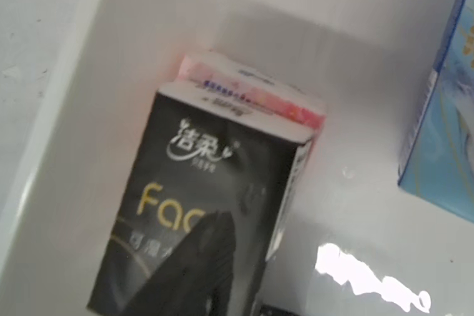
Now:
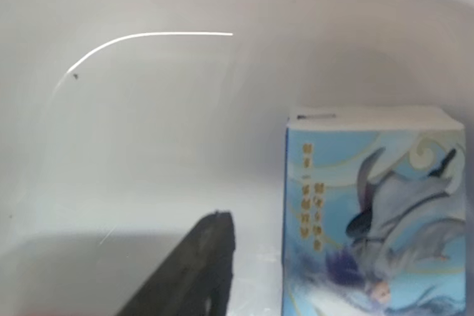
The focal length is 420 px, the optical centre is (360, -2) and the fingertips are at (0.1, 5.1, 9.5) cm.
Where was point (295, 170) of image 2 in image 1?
[473, 1]
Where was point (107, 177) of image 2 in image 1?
out of view
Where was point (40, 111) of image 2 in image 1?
out of view
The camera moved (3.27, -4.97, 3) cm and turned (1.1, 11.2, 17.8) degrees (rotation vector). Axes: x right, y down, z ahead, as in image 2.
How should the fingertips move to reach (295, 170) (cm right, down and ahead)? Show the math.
Match in image 1: (473, 1)
Lens distortion: small
With the camera's turn undone = (473, 1) rotated by (-1.1, -11.2, -17.8) degrees = (386, -12)
Disparity in y = -12 - 170 = -182 px
Pixels from centre = -12 - (-2) = -10 px
Depth = (focal length · move down - pixels from centre · move ahead) / disparity = (420 · (-4.97) - (-10) · 3) / (-182) = (-2087.4 - (-30)) / (-182) = -2057.4 / (-182) = 11.3 cm
Right of the camera ≈ -1.8 cm
Down from the camera ≈ 4.3 cm
Offset = (right, down, depth) - fingertips = (-1.8, 4.3, 11.3) - (0.1, 5.1, 9.5) = (-1.9, -0.8, 1.8) cm
Between the fingers? no
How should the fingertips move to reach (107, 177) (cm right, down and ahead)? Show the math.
Match in image 1: out of view, so can't triangulate
Estimated depth ≈ 13.3 cm
Right of the camera ≈ -8.0 cm
Down from the camera ≈ 5.3 cm
Offset = (right, down, depth) - fingertips = (-8.0, 5.3, 13.3) - (0.1, 5.1, 9.5) = (-8.1, 0.2, 3.8) cm
Between the fingers? no
